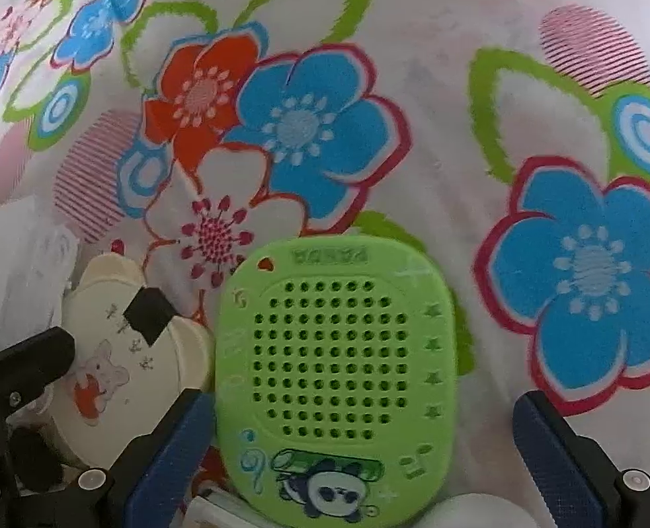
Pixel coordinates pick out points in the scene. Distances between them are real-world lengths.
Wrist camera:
What is the direct line distance between the spot at (x=631, y=447) and the spot at (x=338, y=504)? A rough figure will do.
10 centimetres
What is the direct line distance between the spot at (x=649, y=277) and the spot at (x=180, y=358)? A rough figure will do.
16 centimetres
What is the direct line distance between the spot at (x=408, y=343) and the spot at (x=212, y=464)? A rough figure will do.
8 centimetres
How far away does the spot at (x=212, y=464) sit from the point where this was shot? A rough figure will do.
12 centimetres
